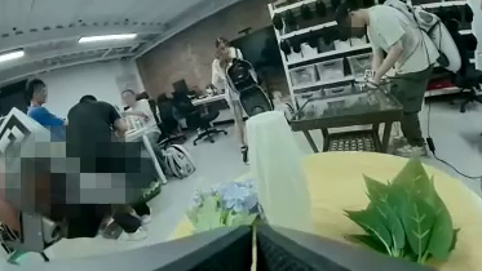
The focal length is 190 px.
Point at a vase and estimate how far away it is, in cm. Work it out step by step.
Location: (277, 174)
Edge pixels: (252, 177), (303, 169)
Span in pixels = sqrt((303 - 252)**2 + (177 - 169)**2) = 52 px
Real span ~ 6.5 cm
Distance from the camera = focal length * real span / span in pixels = 190 * 6.5 / 52 = 23.8 cm
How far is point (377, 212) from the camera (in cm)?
22.3
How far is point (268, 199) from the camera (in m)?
0.236
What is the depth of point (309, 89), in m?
3.074
